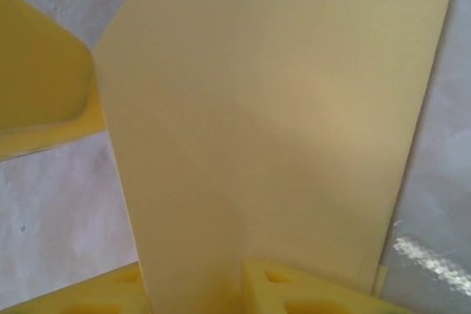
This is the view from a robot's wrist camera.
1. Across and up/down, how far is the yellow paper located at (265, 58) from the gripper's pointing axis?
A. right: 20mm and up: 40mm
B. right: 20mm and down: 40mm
A. right: 20mm and up: 40mm
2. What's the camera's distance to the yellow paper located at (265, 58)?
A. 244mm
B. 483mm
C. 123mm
C. 123mm
